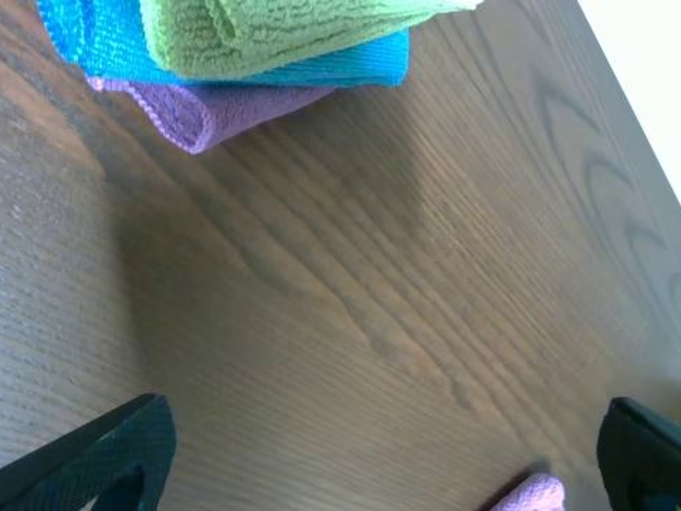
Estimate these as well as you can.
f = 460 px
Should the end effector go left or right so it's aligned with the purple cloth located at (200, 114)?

left

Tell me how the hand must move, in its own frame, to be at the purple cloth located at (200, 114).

7.2 centimetres left; 4.3 centimetres up; 11.8 centimetres forward

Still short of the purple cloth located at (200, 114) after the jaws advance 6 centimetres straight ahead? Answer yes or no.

yes

